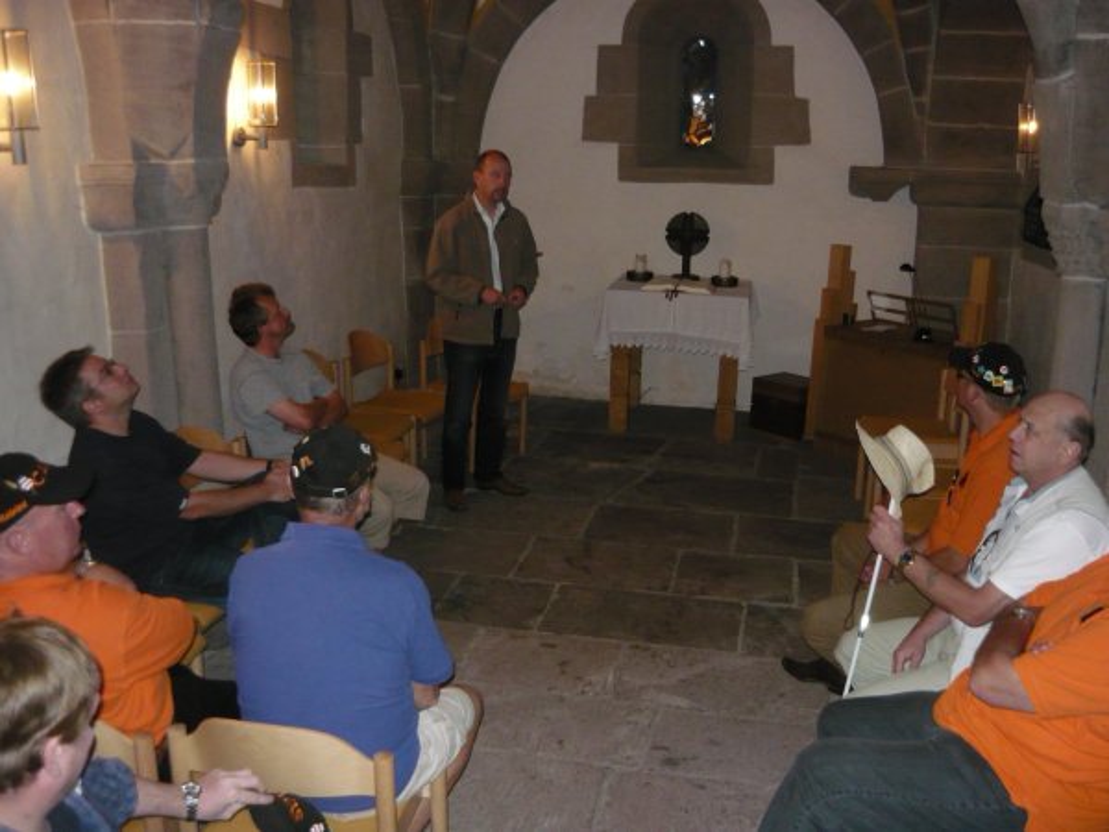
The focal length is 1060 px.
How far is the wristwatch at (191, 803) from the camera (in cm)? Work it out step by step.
Edges: (190, 781), (195, 821)
Physical size across the line of sight ≈ 7.3 cm
Size in the image = √((195 − 190)² + (821 − 781)²) = 40 px
Distance = focal length × physical size ÷ size in the image = 1060 × 7.3 ÷ 40 = 193.4 cm
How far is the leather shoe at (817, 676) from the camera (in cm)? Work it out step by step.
Edges: (781, 660), (845, 682)
Physical size across the line of sight ≈ 23.2 cm
Size in the image = √((845 − 781)² + (682 − 660)²) = 68 px
Distance = focal length × physical size ÷ size in the image = 1060 × 23.2 ÷ 68 = 361.6 cm
